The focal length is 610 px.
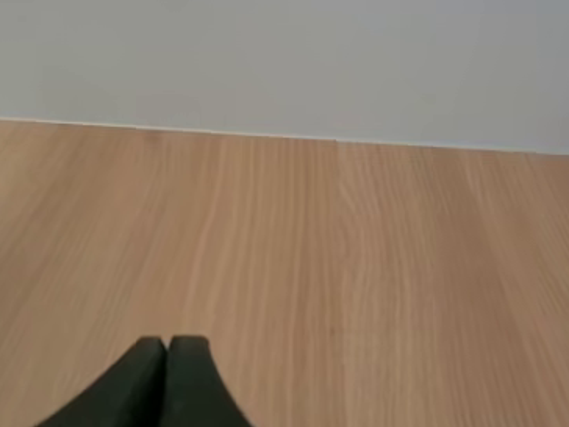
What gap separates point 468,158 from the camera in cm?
41.7

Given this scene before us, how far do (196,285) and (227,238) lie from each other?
4.0 centimetres

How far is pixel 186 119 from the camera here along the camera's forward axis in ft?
1.395

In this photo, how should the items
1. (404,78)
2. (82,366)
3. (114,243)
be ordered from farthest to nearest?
(404,78) > (114,243) > (82,366)

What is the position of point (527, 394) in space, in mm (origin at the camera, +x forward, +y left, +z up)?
(269, -104, -78)

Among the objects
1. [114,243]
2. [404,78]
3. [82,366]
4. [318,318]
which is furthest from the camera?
[404,78]

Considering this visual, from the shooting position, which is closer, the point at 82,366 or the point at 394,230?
the point at 82,366

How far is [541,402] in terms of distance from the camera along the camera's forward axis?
0.266m

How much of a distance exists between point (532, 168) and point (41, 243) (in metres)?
0.313

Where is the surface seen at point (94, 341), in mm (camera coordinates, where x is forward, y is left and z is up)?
(276, 88, -59)

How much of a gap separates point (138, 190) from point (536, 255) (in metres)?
0.233

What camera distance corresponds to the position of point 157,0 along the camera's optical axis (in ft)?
1.226

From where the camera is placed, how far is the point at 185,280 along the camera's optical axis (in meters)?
0.311

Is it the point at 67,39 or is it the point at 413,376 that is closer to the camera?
the point at 413,376

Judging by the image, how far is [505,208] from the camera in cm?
37.4

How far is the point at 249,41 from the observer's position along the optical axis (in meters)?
0.388

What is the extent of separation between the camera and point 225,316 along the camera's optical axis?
29.3cm

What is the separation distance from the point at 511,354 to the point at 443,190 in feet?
0.418

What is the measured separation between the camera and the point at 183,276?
0.313m

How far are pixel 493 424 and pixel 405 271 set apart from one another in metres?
0.092

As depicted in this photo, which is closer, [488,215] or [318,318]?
[318,318]

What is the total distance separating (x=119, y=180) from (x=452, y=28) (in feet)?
0.746

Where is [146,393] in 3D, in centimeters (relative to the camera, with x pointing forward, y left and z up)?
(8.9, 2.1, -2.7)
